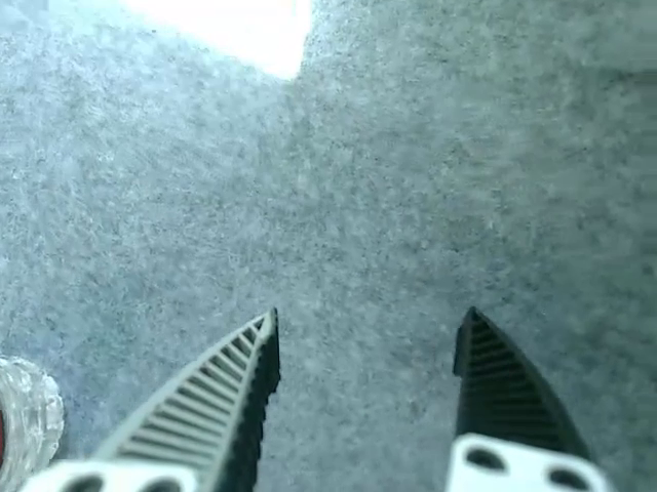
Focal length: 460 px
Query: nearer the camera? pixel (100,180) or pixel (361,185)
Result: pixel (361,185)
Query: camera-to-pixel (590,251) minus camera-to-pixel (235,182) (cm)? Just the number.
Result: -3.7
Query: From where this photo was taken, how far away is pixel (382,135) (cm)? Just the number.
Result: 20.9
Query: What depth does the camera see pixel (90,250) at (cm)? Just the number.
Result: 23.8
